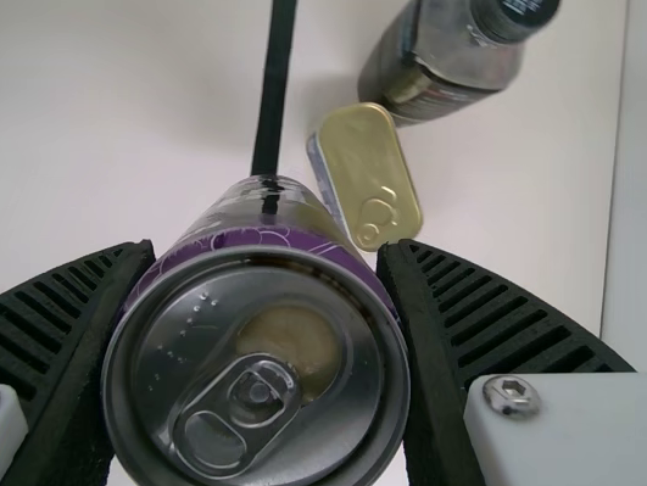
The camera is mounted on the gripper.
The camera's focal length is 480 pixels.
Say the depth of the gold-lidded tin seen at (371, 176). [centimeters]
32.8 centimeters
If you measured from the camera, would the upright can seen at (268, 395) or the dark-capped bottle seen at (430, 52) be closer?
the upright can
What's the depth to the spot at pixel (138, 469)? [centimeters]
8.4 centimeters
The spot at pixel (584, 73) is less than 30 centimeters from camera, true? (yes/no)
no
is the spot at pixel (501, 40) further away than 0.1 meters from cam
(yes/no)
yes
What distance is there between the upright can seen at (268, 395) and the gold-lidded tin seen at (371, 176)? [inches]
10.2 inches
